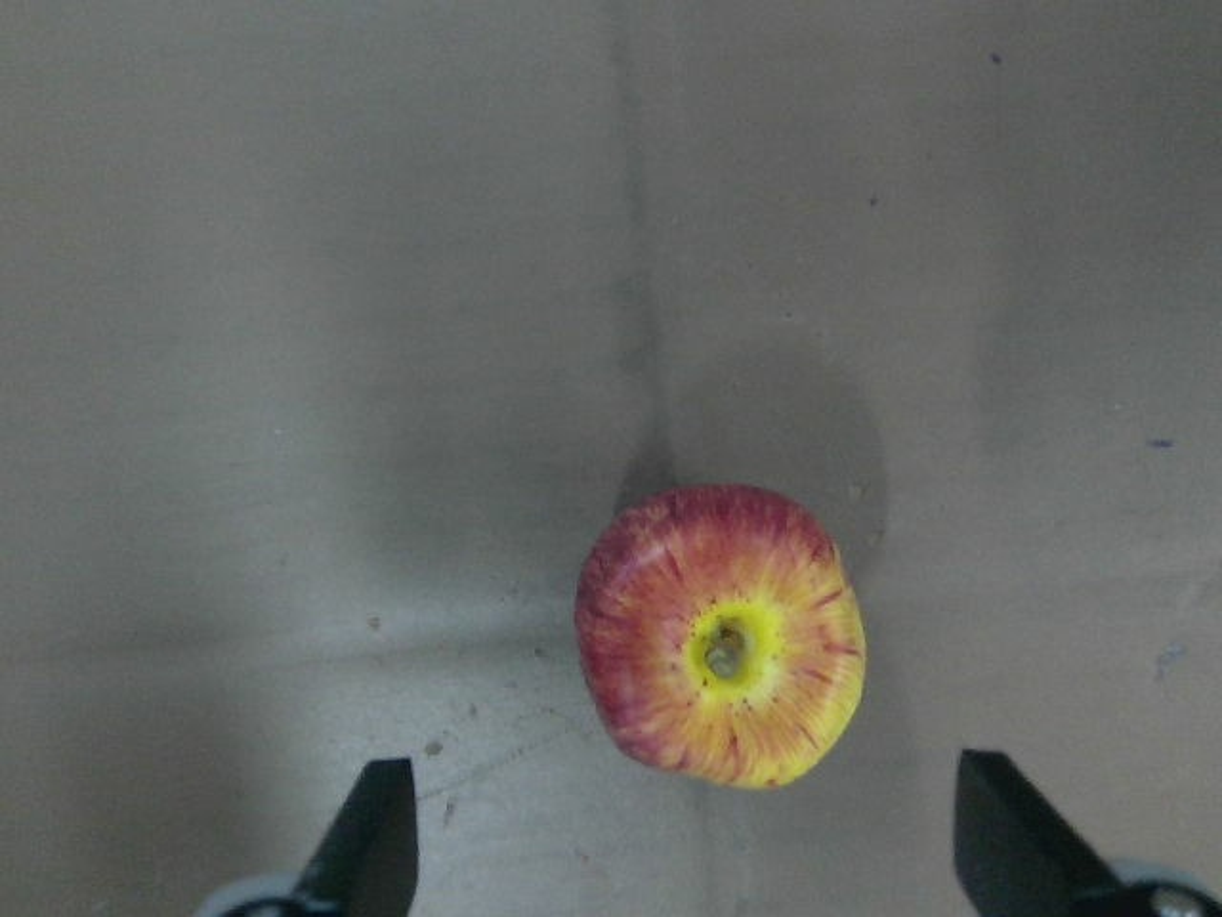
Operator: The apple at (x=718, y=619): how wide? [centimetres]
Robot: roughly 6.0cm
